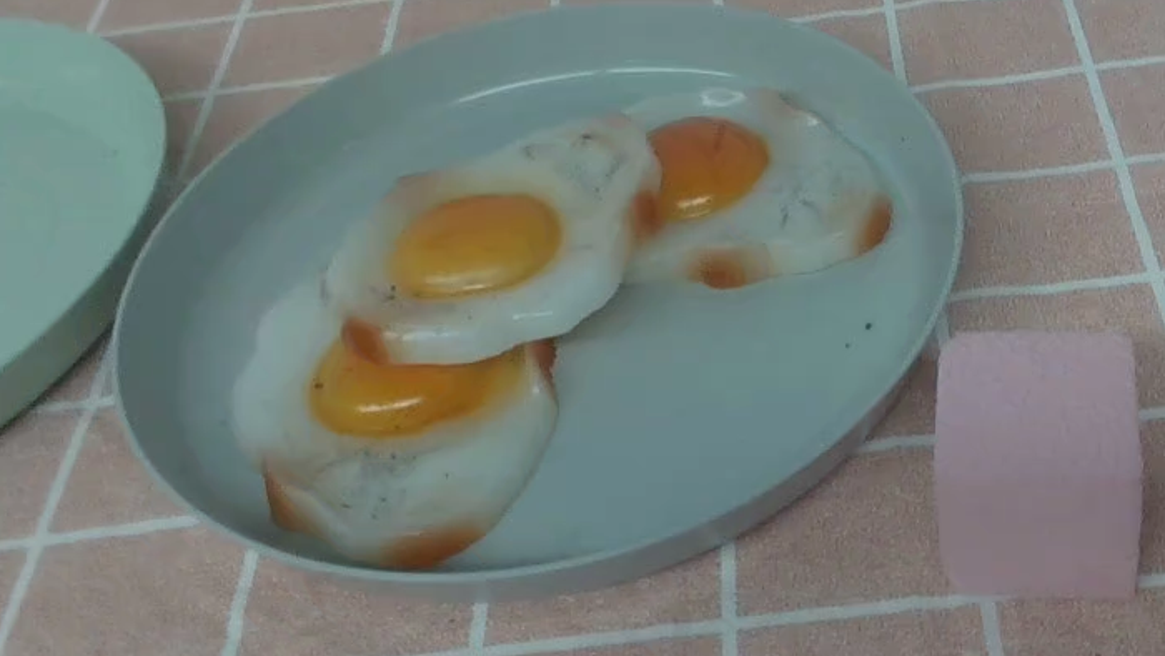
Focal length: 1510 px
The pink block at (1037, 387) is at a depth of 10 inches.
